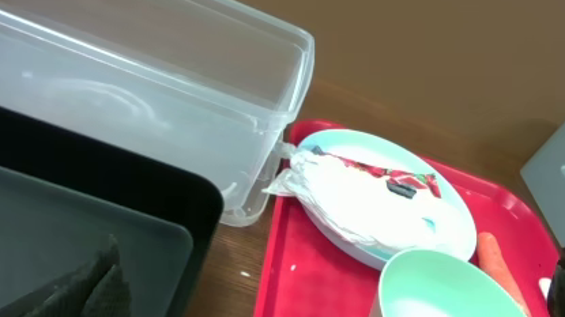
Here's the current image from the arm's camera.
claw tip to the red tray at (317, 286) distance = 233mm
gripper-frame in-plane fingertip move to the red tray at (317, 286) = left 14mm and down 169mm
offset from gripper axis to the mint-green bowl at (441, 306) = right 78mm and down 195mm
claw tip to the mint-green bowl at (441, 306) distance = 267mm
